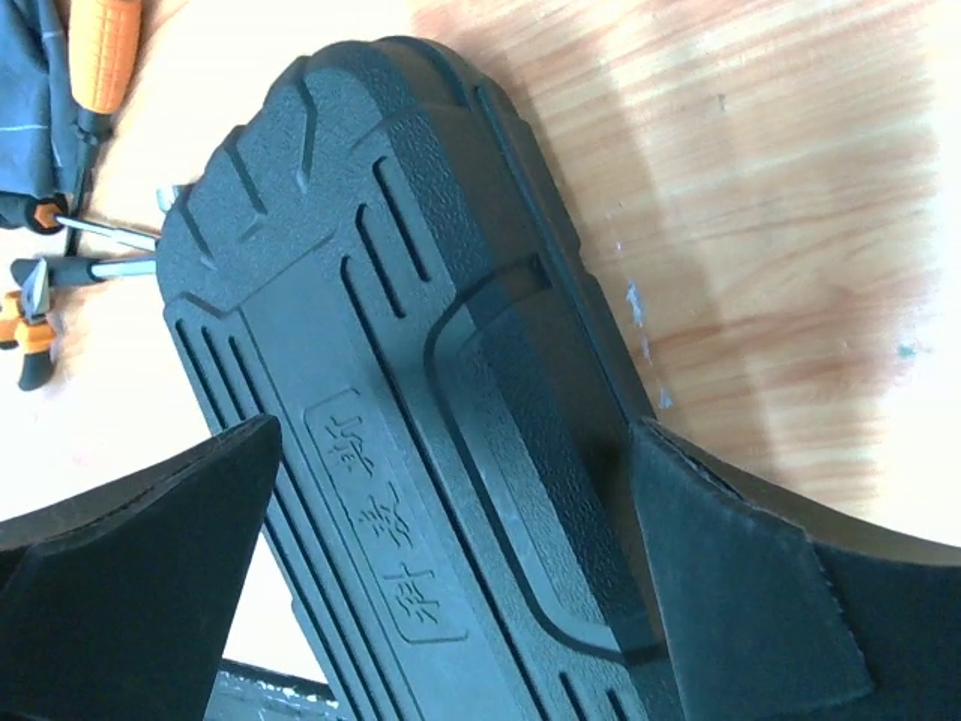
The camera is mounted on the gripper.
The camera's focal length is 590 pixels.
Should the operator aim the camera further right or left to frame the orange handle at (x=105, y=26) in the middle?
Answer: left
Would a small move of the gripper to the camera's left take it farther from the orange handle?
Answer: no
